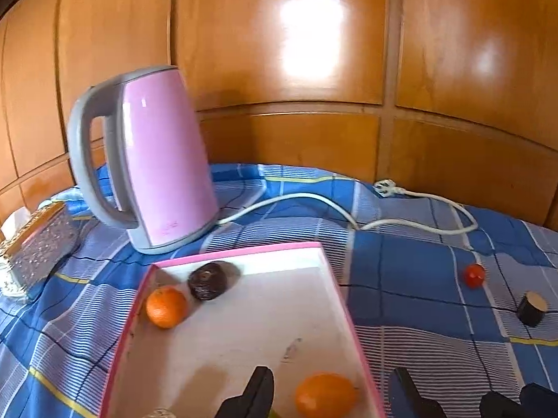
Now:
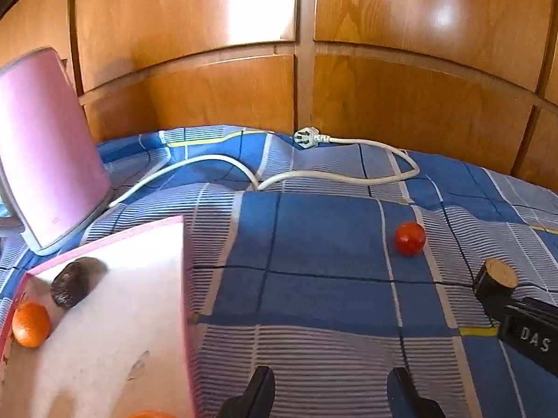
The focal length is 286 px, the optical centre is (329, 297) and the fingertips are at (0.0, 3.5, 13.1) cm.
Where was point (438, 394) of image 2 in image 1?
[499, 375]
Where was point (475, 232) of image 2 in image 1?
[518, 273]
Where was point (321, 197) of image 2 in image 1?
[408, 240]
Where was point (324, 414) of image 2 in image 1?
[433, 382]
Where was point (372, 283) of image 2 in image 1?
[451, 305]
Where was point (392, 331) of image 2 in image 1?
[467, 336]
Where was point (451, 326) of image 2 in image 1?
[504, 336]
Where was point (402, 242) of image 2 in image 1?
[470, 278]
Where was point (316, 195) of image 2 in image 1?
[404, 238]
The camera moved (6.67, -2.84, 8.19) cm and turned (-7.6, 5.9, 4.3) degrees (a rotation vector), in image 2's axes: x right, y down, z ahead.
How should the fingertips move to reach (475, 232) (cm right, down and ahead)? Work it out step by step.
In image 1: (518, 273)
Lens distortion: too large to triangulate
Depth ~ 26.0 cm
Right of the camera ~ 15.0 cm
Down from the camera ~ -6.7 cm
Offset = (right, down, depth) - fingertips = (15.0, -6.7, 26.0) - (0.0, 3.5, 13.1) = (15.0, -10.2, 12.9) cm
Would closing now pinch that exact spot? no
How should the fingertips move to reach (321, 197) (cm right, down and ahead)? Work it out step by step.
In image 1: (408, 240)
Lens distortion: too large to triangulate
Depth ~ 25.4 cm
Right of the camera ~ -0.8 cm
Down from the camera ~ -9.3 cm
Offset = (right, down, depth) - fingertips = (-0.8, -9.3, 25.4) - (0.0, 3.5, 13.1) = (-0.8, -12.8, 12.3) cm
Would closing now pinch that exact spot? no
